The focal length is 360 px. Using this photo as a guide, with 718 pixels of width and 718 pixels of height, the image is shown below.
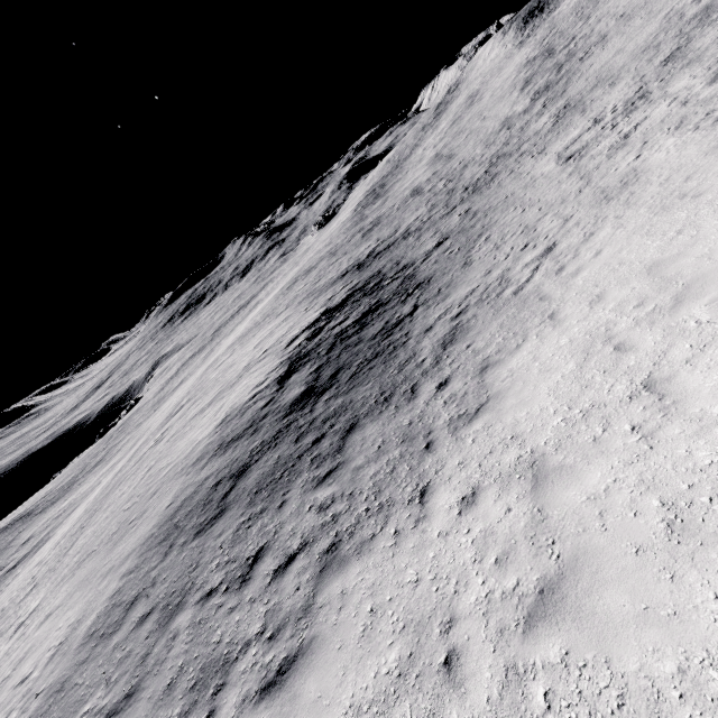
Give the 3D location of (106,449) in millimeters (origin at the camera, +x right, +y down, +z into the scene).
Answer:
(-38780, 13844, 55031)

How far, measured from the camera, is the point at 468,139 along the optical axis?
47.1 meters

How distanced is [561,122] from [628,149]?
1531 centimetres

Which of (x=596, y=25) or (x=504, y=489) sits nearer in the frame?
(x=504, y=489)

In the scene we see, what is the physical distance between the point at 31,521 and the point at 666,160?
67882mm

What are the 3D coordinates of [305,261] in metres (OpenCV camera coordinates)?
(-9.30, -16.93, 62.62)

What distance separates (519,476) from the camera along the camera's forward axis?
5.73m

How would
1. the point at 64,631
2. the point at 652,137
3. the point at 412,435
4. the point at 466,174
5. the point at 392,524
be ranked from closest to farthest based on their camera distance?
1. the point at 392,524
2. the point at 412,435
3. the point at 64,631
4. the point at 652,137
5. the point at 466,174

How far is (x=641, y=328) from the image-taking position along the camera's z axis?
6.66 meters

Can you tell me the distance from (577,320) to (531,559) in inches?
233

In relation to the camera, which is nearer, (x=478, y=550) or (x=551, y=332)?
(x=478, y=550)

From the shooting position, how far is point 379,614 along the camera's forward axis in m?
5.29

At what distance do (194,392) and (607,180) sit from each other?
29.3 meters

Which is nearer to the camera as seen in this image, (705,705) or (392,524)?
(705,705)

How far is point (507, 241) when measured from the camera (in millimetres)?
16203

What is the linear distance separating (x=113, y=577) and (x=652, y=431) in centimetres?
1422

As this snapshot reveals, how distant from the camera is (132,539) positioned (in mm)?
12633

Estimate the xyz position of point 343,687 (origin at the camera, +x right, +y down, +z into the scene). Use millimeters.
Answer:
(-199, 4303, 4707)

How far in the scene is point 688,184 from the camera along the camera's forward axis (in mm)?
9703

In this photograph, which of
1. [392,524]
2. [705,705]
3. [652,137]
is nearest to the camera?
[705,705]

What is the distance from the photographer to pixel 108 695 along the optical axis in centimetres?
711

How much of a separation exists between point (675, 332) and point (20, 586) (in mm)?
37231

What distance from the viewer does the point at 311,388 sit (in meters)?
14.5
